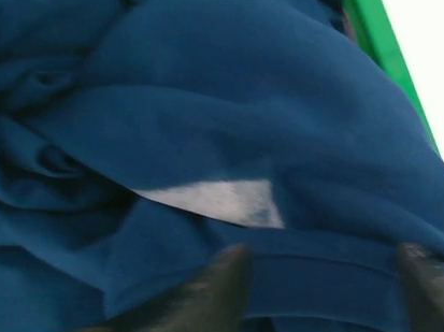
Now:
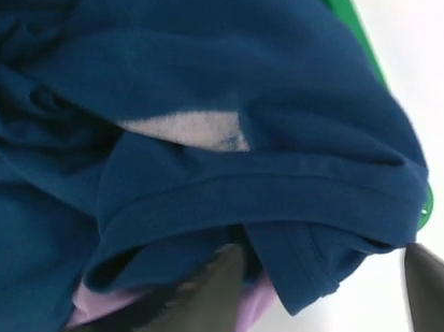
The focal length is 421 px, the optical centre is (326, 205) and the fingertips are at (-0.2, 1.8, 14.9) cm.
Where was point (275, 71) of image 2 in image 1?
[317, 140]
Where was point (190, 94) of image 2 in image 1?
[217, 161]
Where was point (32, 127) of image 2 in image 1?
[37, 186]
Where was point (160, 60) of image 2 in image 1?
[185, 123]
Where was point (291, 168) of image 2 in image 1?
[329, 250]
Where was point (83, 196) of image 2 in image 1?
[89, 268]
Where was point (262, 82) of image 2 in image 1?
[301, 151]
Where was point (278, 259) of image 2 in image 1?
out of view
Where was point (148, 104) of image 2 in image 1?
[169, 172]
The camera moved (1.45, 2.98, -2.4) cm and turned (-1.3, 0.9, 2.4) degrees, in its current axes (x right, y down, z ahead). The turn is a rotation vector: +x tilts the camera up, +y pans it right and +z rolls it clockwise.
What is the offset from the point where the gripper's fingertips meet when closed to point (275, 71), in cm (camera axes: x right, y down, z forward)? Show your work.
Match in image 1: (317, 140)
Lens distortion: small
With the camera's turn undone = (317, 140) rotated by (1.3, -0.9, -2.4) degrees = (307, 131)
Disparity in y = 131 - 71 = 60 px
Pixels from centre = 131 - 205 = -74 px
Depth = (focal length * move down - pixels from centre * move ahead) / disparity = (421 * 2.98 - (-74) * (-2.4)) / 60 = (1254.58 - 177.6) / 60 = 1076.98 / 60 = 17.9 cm
Right of the camera = (x - centre x) * depth / focal length = (275 - 326) * 17.9 / 421 = -2.2 cm
Down from the camera = (y - centre y) * depth / focal length = (71 - 205) * 17.9 / 421 = -5.7 cm
From the fingertips = (right, down, depth) - fingertips = (-2.2, -5.7, 17.9) - (-0.2, 1.8, 14.9) = (-2.0, -7.5, 3.0) cm
Would closing now pinch that exact spot? no
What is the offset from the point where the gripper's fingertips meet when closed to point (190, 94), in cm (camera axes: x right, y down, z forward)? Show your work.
Match in image 1: (217, 161)
Lens distortion: small
With the camera's turn undone = (217, 161) rotated by (1.3, -0.9, -2.4) degrees = (208, 156)
Disparity in y = 156 - 94 = 62 px
Pixels from centre = 156 - 205 = -49 px
Depth = (focal length * move down - pixels from centre * move ahead) / disparity = (421 * 2.98 - (-49) * (-2.4)) / 62 = (1254.58 - 117.6) / 62 = 1136.98 / 62 = 18.3 cm
Right of the camera = (x - centre x) * depth / focal length = (190 - 326) * 18.3 / 421 = -5.9 cm
Down from the camera = (y - centre y) * depth / focal length = (94 - 205) * 18.3 / 421 = -4.8 cm
From the fingertips = (right, down, depth) - fingertips = (-5.9, -4.8, 18.3) - (-0.2, 1.8, 14.9) = (-5.7, -6.6, 3.4) cm
Would closing now pinch that exact spot? no
